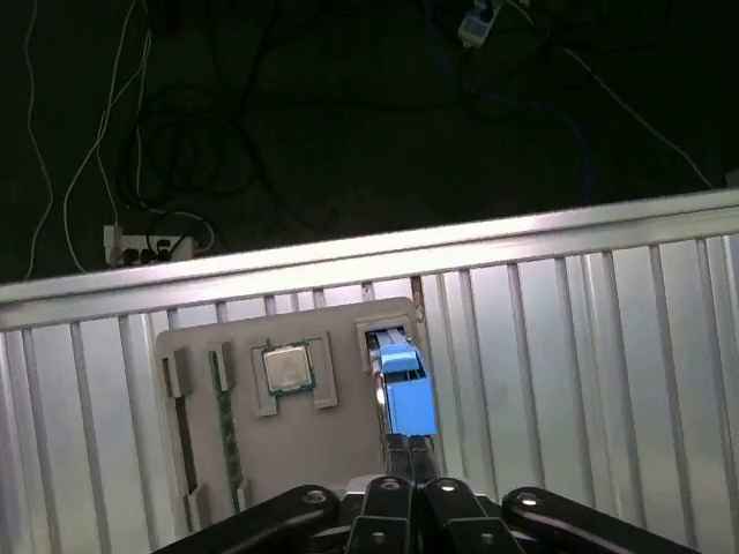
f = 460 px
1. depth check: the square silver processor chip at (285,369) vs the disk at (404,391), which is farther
the square silver processor chip
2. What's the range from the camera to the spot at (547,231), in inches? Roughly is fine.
about 15 inches
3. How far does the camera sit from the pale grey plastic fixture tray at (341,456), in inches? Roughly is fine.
about 14 inches
